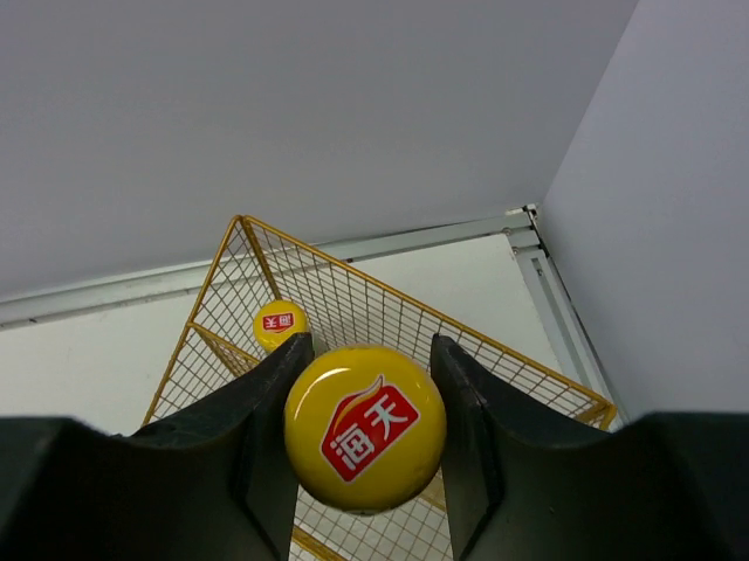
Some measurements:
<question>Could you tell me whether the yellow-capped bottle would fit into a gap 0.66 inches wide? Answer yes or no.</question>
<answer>No.</answer>
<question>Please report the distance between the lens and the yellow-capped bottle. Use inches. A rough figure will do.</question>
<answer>Roughly 4 inches from the viewpoint.</answer>
